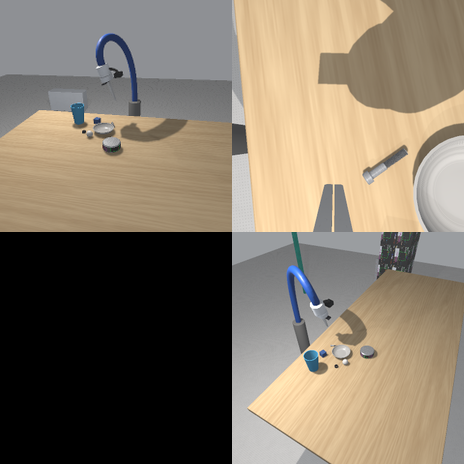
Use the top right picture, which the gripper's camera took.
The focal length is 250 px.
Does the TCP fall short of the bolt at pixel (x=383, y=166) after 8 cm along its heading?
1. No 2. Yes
2
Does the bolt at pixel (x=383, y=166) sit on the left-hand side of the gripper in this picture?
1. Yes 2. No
2
